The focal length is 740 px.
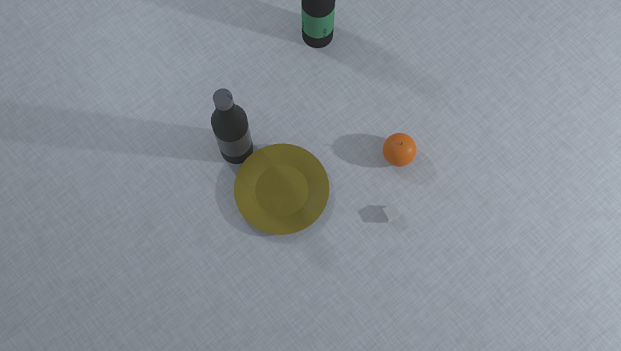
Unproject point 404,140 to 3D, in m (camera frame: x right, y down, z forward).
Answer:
(0.165, -0.062, 1.304)

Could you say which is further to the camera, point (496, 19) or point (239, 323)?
point (496, 19)

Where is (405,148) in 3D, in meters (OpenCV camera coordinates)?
(0.165, -0.048, 1.299)

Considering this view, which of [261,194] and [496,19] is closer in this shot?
[261,194]

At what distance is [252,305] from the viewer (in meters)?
1.270

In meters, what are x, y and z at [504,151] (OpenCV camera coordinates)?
(0.353, -0.043, 1.355)

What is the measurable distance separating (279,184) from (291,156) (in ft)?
0.182

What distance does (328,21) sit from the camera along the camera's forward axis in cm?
133.4

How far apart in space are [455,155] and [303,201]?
0.289 m

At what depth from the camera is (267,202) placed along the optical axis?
1.321 meters

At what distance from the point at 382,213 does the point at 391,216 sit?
2.5 cm

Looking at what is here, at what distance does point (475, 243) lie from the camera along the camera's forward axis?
130.4cm

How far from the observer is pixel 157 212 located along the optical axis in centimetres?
132.0

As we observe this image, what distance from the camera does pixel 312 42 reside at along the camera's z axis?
1.401 m

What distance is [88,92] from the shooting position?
1390 millimetres

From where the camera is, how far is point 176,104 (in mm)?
1383

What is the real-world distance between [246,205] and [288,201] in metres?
0.074

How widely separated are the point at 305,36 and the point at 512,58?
394 millimetres

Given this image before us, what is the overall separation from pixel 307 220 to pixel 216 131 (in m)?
0.228

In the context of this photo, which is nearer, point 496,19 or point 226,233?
point 226,233

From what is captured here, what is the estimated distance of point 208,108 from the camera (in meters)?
1.381
